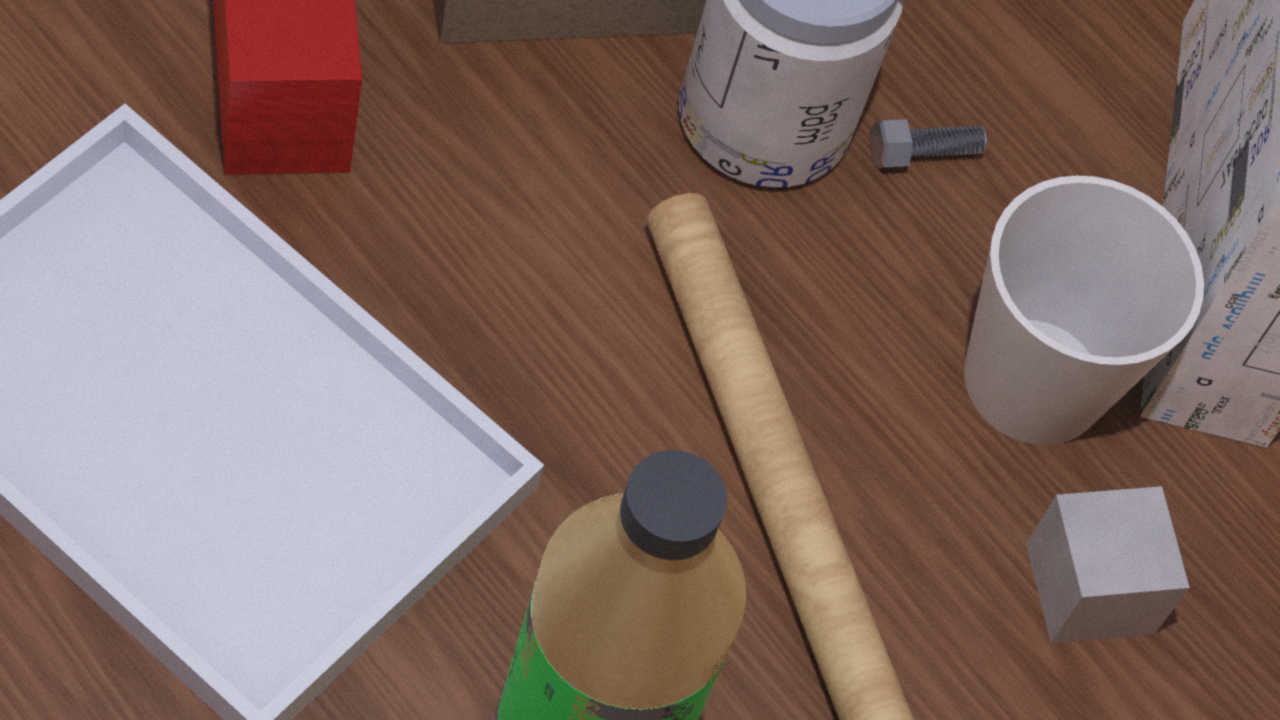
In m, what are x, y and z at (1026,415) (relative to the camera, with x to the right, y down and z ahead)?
(0.146, 0.021, 1.112)

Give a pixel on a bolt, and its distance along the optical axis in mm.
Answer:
(922,142), 1179 mm

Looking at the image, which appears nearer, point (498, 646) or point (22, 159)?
point (498, 646)

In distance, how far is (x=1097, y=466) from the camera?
3.721ft

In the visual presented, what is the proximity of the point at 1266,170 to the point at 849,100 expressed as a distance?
0.169 metres

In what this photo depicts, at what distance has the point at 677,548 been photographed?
2.818 feet

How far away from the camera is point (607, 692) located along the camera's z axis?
91.0 centimetres

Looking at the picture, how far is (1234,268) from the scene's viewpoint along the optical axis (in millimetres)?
1051

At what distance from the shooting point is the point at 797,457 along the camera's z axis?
1087mm

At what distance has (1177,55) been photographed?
1.239m

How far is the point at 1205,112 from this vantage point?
1161 millimetres

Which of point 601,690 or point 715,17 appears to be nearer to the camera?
point 601,690

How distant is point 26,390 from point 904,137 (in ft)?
1.177

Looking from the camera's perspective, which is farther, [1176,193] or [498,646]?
[1176,193]

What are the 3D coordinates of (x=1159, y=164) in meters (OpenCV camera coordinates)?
(0.214, -0.081, 1.210)

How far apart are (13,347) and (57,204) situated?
6.4cm

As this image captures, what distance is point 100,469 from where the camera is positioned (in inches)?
41.90

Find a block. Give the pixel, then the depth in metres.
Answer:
[1106,564], 1.066 metres

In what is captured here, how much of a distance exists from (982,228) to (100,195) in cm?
34.9
